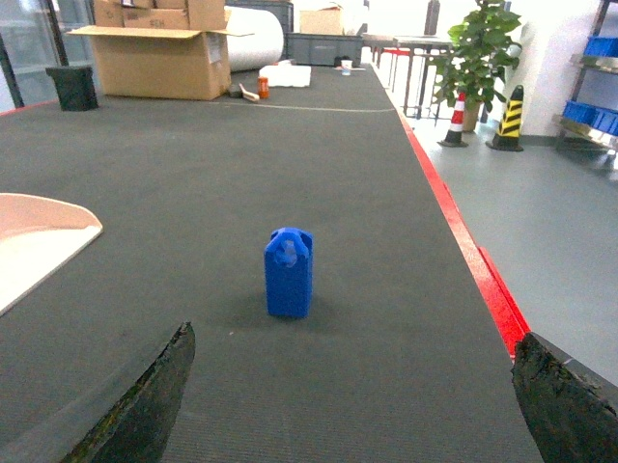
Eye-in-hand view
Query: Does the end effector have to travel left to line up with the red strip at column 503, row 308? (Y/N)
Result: N
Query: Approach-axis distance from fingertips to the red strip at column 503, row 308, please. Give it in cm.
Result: around 27.5 cm
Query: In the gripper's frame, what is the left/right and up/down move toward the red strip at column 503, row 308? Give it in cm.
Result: right 20.5 cm and down 22.5 cm
